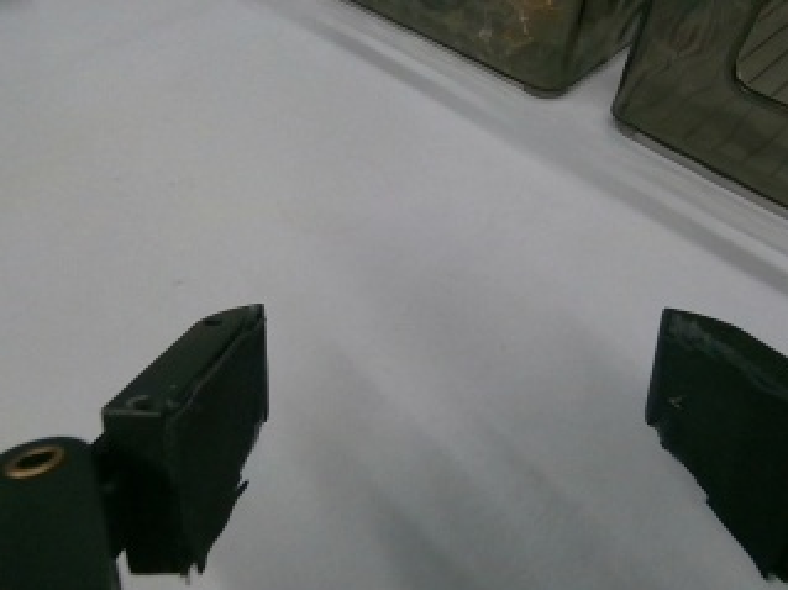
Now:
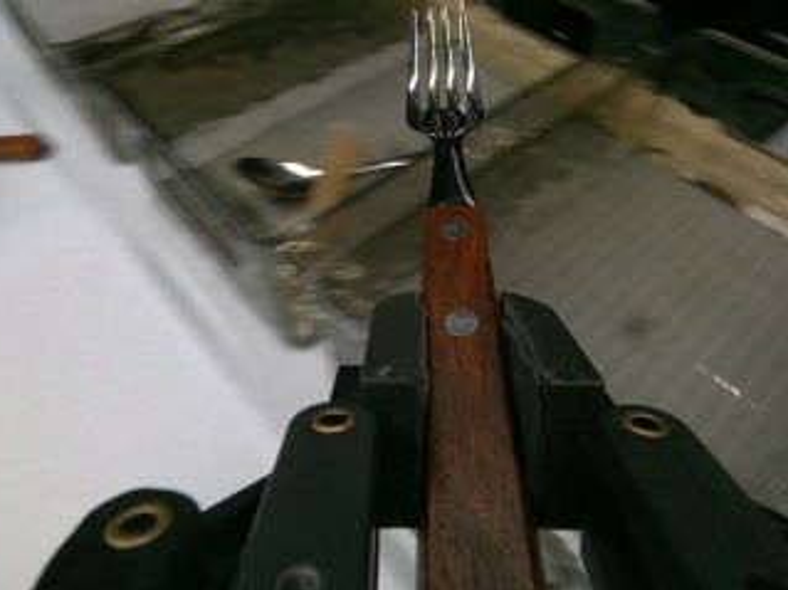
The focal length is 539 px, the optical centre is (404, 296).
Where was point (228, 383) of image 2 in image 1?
[480, 127]
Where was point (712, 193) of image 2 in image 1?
out of view
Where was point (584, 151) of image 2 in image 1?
out of view
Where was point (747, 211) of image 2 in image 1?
out of view
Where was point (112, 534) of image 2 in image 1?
on the gripper
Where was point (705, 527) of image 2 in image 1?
on the gripper
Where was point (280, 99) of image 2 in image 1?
out of view
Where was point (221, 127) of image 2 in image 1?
out of view
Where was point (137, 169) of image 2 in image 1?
out of view
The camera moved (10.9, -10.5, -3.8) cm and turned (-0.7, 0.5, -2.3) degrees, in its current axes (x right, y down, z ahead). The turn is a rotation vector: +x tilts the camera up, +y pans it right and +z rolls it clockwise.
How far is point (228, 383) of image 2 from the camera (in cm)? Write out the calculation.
Match in image 1: (480, 127)
Lens distortion: small
Corrected for the turn = (480, 127) rotated by (0.7, -0.5, 2.3) degrees = (482, 123)
Shift in y = 123 - 383 = -260 px
Pixels from centre = 123 - 296 = -173 px
Depth = (focal length · move down - pixels from centre · move ahead) / shift = (539 · (-10.5) - (-173) · (-3.8)) / (-260) = (-5659.5 - 657.4) / (-260) = -6316.9 / (-260) = 24.3 cm
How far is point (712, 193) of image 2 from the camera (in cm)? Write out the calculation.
Match in image 1: out of view, so can't triangulate
Depth ≈ 31.4 cm
